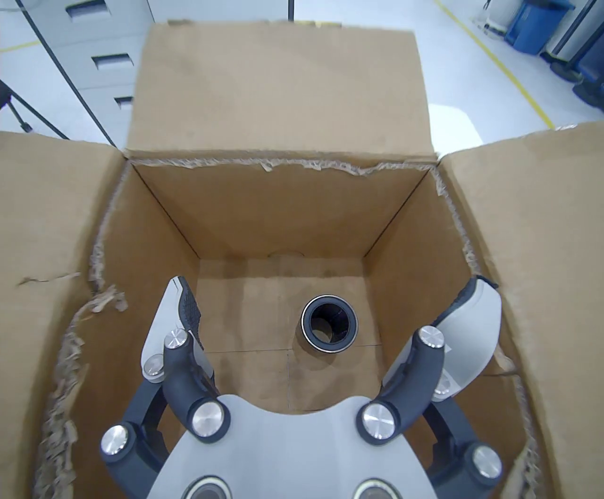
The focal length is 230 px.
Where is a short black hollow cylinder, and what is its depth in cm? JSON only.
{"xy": [328, 322], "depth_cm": 25.4}
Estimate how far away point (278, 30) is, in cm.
19.9
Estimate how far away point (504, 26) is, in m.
1.857
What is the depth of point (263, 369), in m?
0.242
